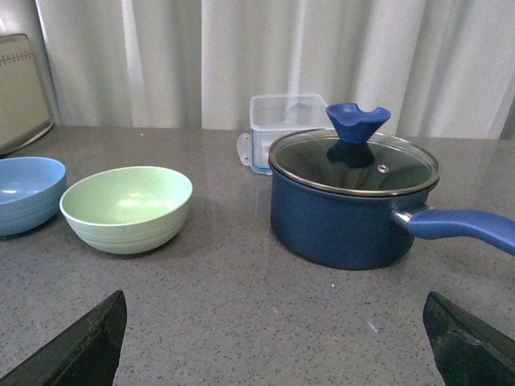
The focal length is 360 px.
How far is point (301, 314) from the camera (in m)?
0.302
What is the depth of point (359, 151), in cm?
36.0
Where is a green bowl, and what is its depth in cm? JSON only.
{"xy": [125, 211], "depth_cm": 43.0}
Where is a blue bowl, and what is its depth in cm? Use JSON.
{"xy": [16, 201], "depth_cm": 36.1}
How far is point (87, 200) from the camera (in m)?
0.398
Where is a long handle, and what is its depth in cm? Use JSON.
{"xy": [426, 223], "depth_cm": 28.5}
